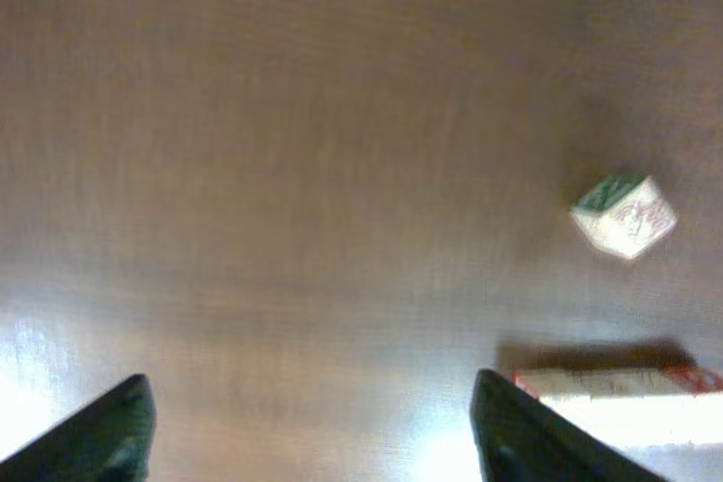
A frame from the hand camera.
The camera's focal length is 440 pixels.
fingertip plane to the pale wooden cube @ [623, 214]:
135 mm
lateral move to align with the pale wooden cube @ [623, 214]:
Right 159 mm
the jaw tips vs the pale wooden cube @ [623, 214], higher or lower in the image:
Lower
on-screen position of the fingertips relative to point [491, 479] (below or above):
Above
